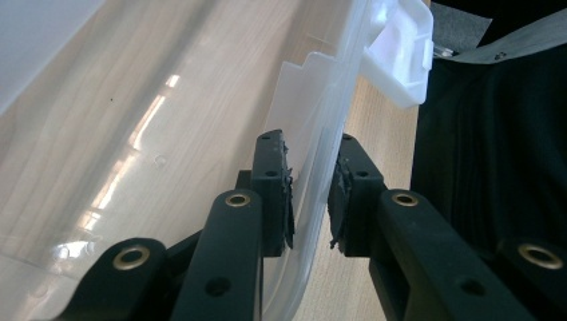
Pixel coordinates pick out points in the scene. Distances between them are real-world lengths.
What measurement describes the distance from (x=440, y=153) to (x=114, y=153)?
0.247 m

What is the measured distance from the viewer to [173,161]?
0.571 ft

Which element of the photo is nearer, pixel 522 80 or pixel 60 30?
pixel 60 30

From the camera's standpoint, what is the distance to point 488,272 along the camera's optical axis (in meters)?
0.052

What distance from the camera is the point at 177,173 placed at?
172 millimetres

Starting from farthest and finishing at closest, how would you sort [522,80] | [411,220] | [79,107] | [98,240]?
[522,80] → [79,107] → [98,240] → [411,220]

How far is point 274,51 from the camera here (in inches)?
8.82

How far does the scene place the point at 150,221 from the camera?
158 mm

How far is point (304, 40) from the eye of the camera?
9.24 inches

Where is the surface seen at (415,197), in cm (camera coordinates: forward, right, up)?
(7.7, 3.5, -1.0)

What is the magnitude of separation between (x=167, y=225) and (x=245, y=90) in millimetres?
103

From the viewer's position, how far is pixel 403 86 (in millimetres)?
137

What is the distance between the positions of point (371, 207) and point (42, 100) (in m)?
0.199

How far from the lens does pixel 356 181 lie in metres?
0.082

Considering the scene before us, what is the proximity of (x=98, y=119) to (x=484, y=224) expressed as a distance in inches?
10.41

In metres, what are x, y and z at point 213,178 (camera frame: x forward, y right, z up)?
(0.175, -0.042, -0.011)

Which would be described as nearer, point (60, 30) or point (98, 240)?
point (98, 240)

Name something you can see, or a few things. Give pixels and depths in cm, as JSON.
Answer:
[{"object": "white latch", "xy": [403, 55], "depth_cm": 15.3}]
